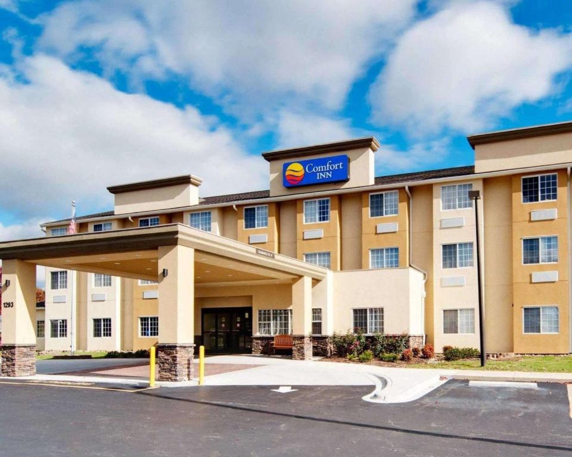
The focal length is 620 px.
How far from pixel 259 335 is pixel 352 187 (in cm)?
929

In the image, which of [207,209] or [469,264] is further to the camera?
[207,209]

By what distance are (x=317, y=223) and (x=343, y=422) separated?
70.6ft

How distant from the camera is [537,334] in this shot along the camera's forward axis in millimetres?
28578

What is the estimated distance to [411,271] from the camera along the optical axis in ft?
95.9

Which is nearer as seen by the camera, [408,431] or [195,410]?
[408,431]

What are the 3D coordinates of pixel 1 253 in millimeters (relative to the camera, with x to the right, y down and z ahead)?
(-10726, 932, 23453)

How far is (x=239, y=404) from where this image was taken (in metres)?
15.1

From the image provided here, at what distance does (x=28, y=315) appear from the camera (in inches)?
918

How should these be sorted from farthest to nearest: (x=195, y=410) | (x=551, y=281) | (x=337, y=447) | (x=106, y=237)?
(x=551, y=281) → (x=106, y=237) → (x=195, y=410) → (x=337, y=447)

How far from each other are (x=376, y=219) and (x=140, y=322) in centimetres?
1586

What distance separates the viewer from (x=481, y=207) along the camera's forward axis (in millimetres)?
30625

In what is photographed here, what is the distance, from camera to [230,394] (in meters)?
16.9

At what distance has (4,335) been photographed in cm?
2270

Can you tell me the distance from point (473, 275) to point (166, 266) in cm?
1672

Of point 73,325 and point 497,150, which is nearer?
point 497,150

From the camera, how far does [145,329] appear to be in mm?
37750

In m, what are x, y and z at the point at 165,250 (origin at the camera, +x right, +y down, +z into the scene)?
(-3.89, 0.72, 20.06)

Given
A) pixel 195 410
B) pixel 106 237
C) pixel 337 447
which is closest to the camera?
pixel 337 447

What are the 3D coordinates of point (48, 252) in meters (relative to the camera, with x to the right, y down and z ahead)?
(-8.58, 0.85, 22.47)

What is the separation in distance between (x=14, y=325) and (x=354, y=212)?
17.9 m

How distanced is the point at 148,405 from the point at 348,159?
21237 millimetres

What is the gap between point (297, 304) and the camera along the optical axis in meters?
29.2
